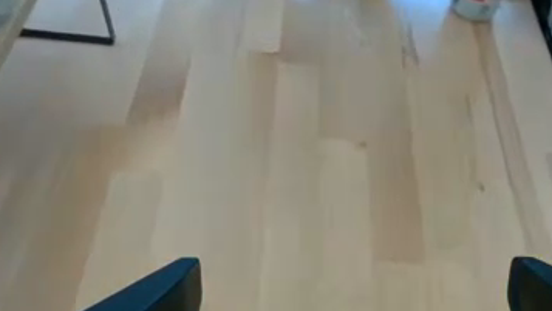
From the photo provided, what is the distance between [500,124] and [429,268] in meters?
0.201

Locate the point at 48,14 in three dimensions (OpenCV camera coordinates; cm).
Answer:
(-25.0, -15.4, 57.8)

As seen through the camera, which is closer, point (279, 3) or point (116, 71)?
point (116, 71)

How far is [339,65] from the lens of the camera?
0.560m

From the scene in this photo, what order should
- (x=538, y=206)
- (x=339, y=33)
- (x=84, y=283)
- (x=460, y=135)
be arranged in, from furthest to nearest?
(x=339, y=33)
(x=460, y=135)
(x=538, y=206)
(x=84, y=283)

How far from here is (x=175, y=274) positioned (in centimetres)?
9.5

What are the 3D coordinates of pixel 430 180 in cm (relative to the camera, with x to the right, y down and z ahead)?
(14.9, 2.4, 47.3)

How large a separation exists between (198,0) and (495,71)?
358mm

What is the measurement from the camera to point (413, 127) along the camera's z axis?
51.2 centimetres

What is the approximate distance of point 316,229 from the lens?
43.3 centimetres

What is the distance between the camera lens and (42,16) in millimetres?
575

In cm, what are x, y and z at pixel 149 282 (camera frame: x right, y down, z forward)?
(-2.3, 2.3, 9.1)

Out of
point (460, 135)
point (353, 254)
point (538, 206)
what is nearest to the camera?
point (353, 254)

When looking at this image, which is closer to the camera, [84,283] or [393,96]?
[84,283]

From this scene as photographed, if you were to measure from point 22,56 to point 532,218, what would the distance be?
0.534 metres

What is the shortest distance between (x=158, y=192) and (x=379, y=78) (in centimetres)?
26.9

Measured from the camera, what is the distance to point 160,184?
452mm

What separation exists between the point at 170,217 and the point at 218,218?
0.041 m

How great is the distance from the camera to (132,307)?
7.9 cm

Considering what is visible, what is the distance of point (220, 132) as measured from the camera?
1.616 feet

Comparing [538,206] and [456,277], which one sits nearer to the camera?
[456,277]

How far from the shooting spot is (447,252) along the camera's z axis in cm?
42.6

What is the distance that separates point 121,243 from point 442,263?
272 millimetres
